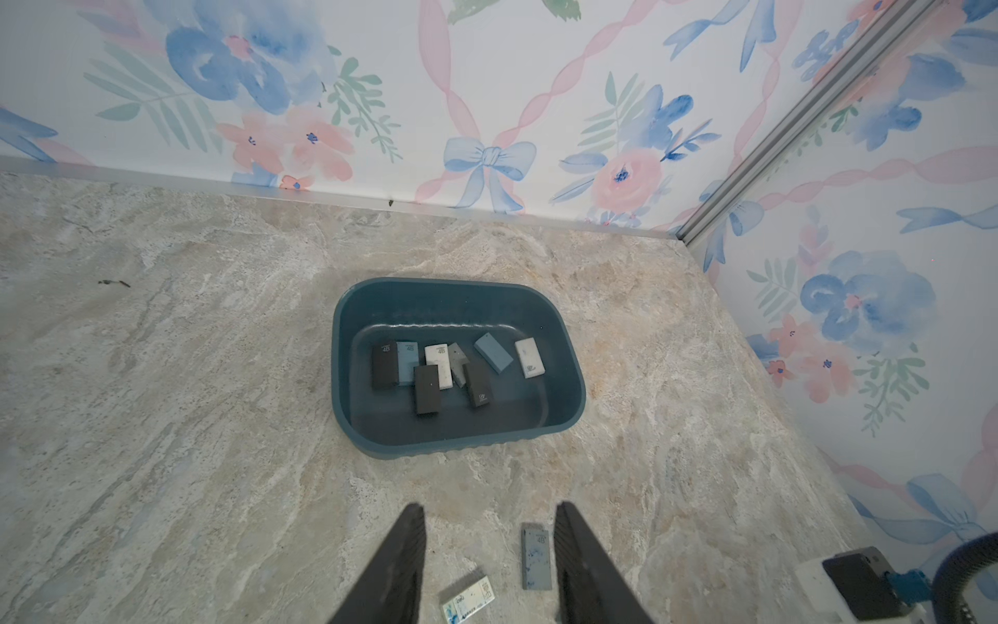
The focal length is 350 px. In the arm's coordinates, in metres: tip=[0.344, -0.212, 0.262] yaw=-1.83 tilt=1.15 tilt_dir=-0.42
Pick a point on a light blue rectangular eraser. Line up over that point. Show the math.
Light blue rectangular eraser: at (486, 345)
Where the gripper would land: (388, 575)
Gap right in the image ≈ 0.075 m
Gap up in the image ≈ 0.211 m
Image right, in the arm's axes = (cos(yaw), sin(yaw)) = (cos(-1.83), sin(-1.83)) = (-0.256, -0.967)
Image up, in the arm's axes = (-sin(yaw), cos(yaw)) = (0.967, -0.256)
Move = gap right · image right + gap up · image up = 0.075 · (-0.256, -0.967) + 0.211 · (0.967, -0.256) = (0.185, -0.127) m
Goal = tip + move = (0.344, -0.212) + (0.185, -0.127) = (0.529, -0.339) m
Distance to move = √(0.185² + (-0.127)²) = 0.224 m
Already lined up (within 0.02 m)? 0.224 ≥ 0.02, so no
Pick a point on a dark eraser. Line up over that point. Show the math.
Dark eraser: at (424, 373)
Where the gripper would land: (388, 575)
Gap right in the image ≈ 0.005 m
Gap up in the image ≈ 0.157 m
Image right, in the arm's axes = (cos(yaw), sin(yaw)) = (cos(-1.83), sin(-1.83)) = (-0.256, -0.967)
Image up, in the arm's axes = (-sin(yaw), cos(yaw)) = (0.967, -0.256)
Move = gap right · image right + gap up · image up = 0.005 · (-0.256, -0.967) + 0.157 · (0.967, -0.256) = (0.151, -0.045) m
Goal = tip + move = (0.344, -0.212) + (0.151, -0.045) = (0.495, -0.257) m
Distance to move = √(0.151² + (-0.045)²) = 0.158 m
Already lined up (within 0.02 m)? 0.158 ≥ 0.02, so no
